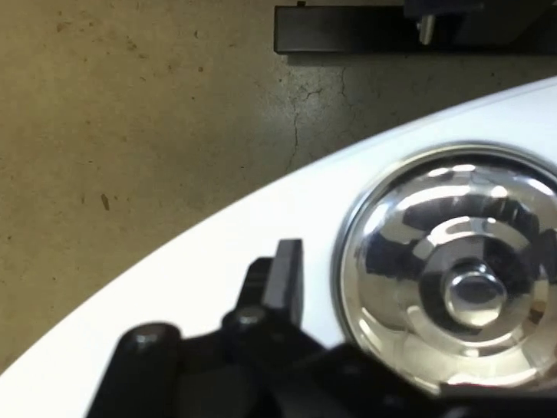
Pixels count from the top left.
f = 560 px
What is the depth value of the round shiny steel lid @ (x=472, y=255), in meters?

0.179 m or so.

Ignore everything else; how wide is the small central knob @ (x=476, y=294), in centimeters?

Approximately 1.9 cm.

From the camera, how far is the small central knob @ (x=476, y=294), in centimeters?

That's 18.0 cm.

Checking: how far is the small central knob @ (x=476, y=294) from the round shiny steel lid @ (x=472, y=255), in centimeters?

Close to 1.2 cm.

